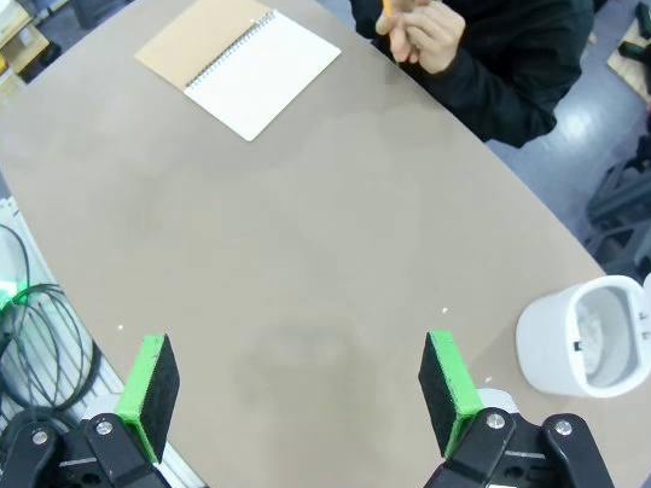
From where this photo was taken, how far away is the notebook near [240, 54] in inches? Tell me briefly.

Roughly 25.2 inches.

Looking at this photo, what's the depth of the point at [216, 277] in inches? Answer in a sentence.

That's 21.8 inches.

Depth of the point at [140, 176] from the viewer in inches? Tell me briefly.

Approximately 23.2 inches.

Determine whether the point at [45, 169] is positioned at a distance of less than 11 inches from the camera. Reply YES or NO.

NO

